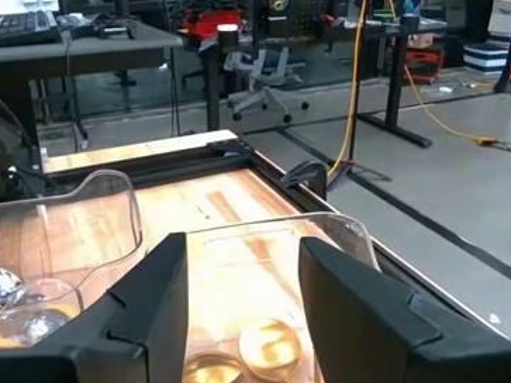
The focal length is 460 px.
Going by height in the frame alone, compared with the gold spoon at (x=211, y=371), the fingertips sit higher.
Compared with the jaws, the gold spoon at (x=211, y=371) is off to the left.
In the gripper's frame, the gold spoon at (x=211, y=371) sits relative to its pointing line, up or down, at 8.1 inches down.
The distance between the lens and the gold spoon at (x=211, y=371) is 13.6 inches.
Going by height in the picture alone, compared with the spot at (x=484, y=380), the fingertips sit higher.
